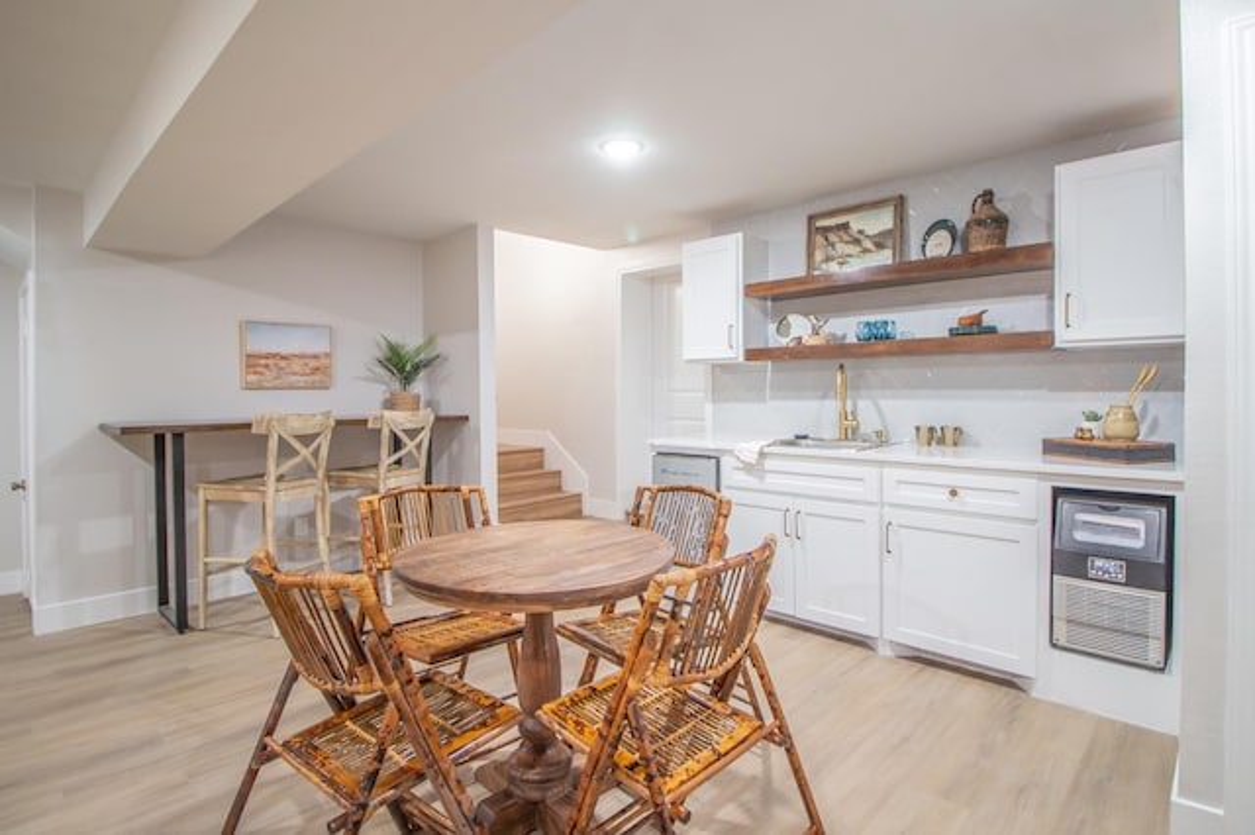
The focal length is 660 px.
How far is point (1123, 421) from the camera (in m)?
2.570
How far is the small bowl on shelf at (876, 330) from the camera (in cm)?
345.9
